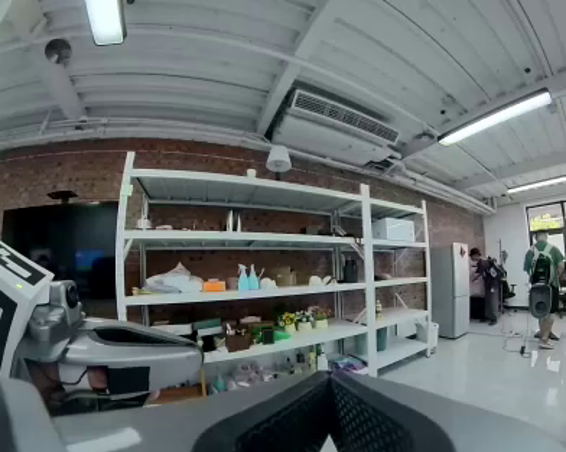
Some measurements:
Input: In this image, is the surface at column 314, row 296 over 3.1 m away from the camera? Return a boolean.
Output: False
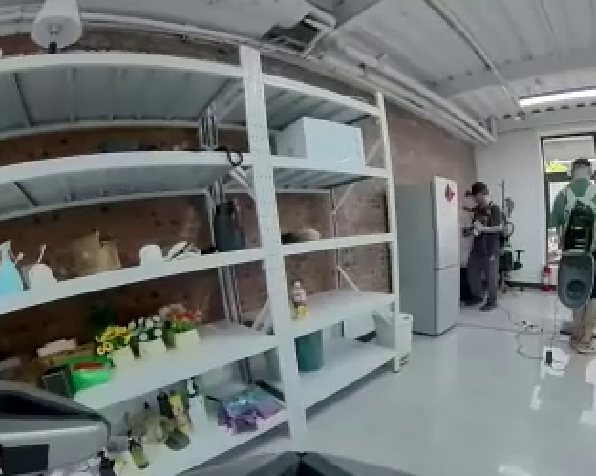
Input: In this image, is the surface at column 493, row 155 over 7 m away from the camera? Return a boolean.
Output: False
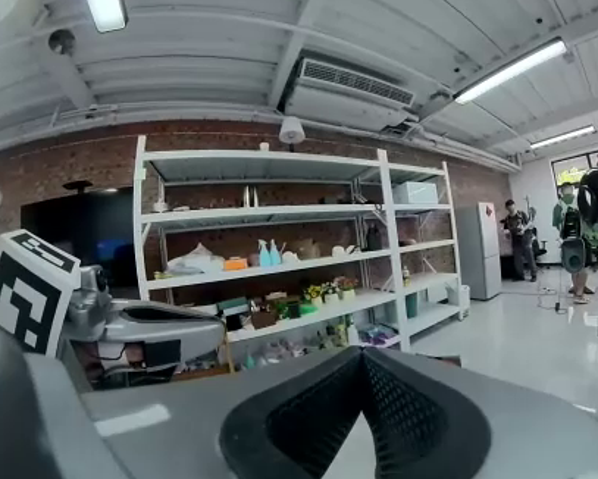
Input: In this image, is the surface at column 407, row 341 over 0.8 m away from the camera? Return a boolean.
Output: True
